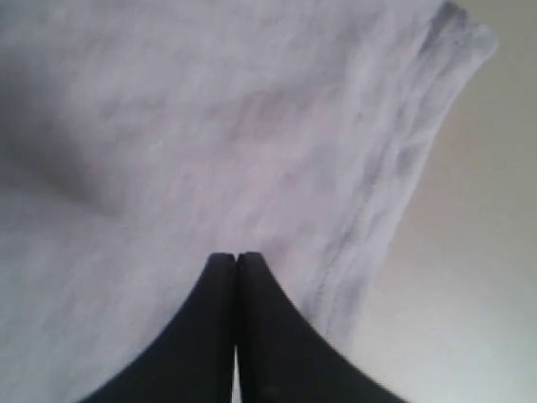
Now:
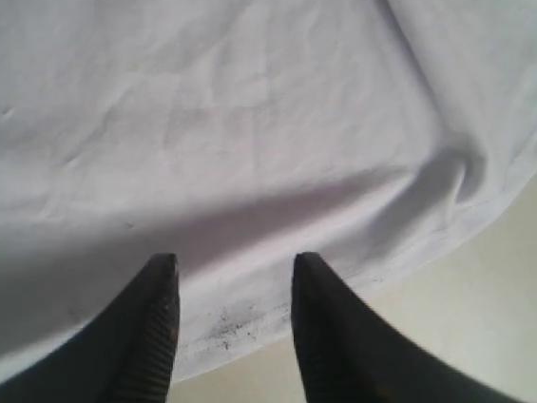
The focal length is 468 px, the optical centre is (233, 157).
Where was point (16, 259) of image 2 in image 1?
out of view
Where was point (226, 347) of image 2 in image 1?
out of view
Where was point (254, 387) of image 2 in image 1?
out of view
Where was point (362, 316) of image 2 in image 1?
on the gripper
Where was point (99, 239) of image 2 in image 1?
out of view
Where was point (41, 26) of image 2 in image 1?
out of view
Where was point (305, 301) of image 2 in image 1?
on the gripper
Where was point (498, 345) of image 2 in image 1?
out of view
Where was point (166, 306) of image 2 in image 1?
on the gripper
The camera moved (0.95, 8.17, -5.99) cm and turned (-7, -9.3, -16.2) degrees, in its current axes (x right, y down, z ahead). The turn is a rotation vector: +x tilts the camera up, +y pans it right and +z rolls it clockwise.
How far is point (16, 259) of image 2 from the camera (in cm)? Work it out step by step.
In image 1: out of view, so can't triangulate
Estimated depth ≈ 23.2 cm
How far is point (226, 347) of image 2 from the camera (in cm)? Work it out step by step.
In image 1: out of view, so can't triangulate
Estimated depth ≈ 26.7 cm
